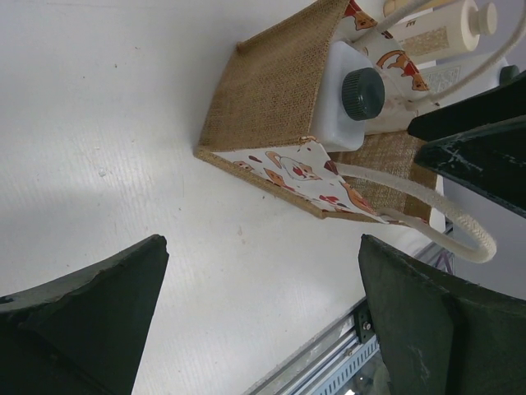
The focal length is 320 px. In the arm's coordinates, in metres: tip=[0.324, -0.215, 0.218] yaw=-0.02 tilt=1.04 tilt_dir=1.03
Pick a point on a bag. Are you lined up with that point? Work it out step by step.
Bag: pixel (256, 139)
Going straight down, the gripper lands at: (131, 213)
Error right in the picture ≈ 0.078 m
Error up in the picture ≈ 0.067 m
Picture right, in the arm's axes = (cos(yaw), sin(yaw)) = (cos(-0.02), sin(-0.02)) = (1.000, -0.020)
Picture up, in the arm's axes = (-sin(yaw), cos(yaw)) = (0.020, 1.000)
Move = error right × picture right + error up × picture up = 0.078 × (1.000, -0.020) + 0.067 × (0.020, 1.000) = (0.079, 0.065) m
New position = tip + move = (0.324, -0.215) + (0.079, 0.065) = (0.403, -0.150) m
Distance to move = √(0.079² + 0.065²) = 0.102 m
Lined up (within 0.02 m)? 0.102 ≥ 0.02, so no
